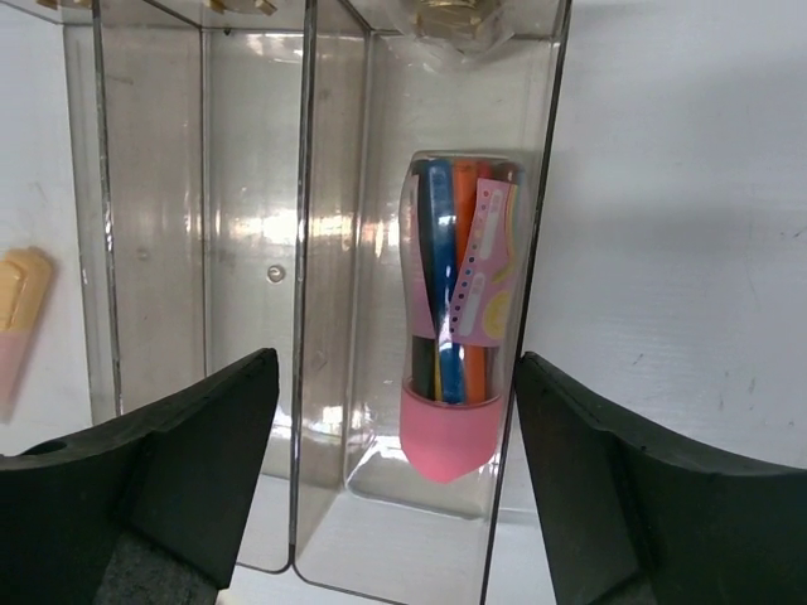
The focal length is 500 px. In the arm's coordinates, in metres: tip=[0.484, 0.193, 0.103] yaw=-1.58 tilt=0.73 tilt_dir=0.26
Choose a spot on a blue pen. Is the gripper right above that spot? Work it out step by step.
Blue pen: pixel (438, 169)
Spot straight below the gripper: (424, 332)
Error right in the image ≈ 0.005 m
Error up in the image ≈ 0.059 m
Image right, in the arm's axes = (cos(yaw), sin(yaw)) = (cos(-1.58), sin(-1.58)) = (-0.009, -1.000)
Image up, in the arm's axes = (-sin(yaw), cos(yaw)) = (1.000, -0.009)
Move = error right × image right + error up × image up = 0.005 × (-0.009, -1.000) + 0.059 × (1.000, -0.009) = (0.059, -0.006) m
New position = tip + move = (0.484, 0.193) + (0.059, -0.006) = (0.543, 0.187) m
Length of the move = √(0.059² + (-0.006)²) = 0.059 m
Lined up (within 0.02 m)? 0.059 ≥ 0.02, so no
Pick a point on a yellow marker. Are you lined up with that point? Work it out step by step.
Yellow marker: pixel (27, 271)
Spot straight below the gripper: (424, 332)
Error right in the image ≈ -0.222 m
Error up in the image ≈ 0.014 m
Image right, in the arm's axes = (cos(yaw), sin(yaw)) = (cos(-1.58), sin(-1.58)) = (-0.009, -1.000)
Image up, in the arm's axes = (-sin(yaw), cos(yaw)) = (1.000, -0.009)
Move = error right × image right + error up × image up = -0.222 × (-0.009, -1.000) + 0.014 × (1.000, -0.009) = (0.016, 0.222) m
New position = tip + move = (0.484, 0.193) + (0.016, 0.222) = (0.500, 0.415) m
Length of the move = √(0.016² + 0.222²) = 0.223 m
Lined up (within 0.02 m)? 0.223 ≥ 0.02, so no
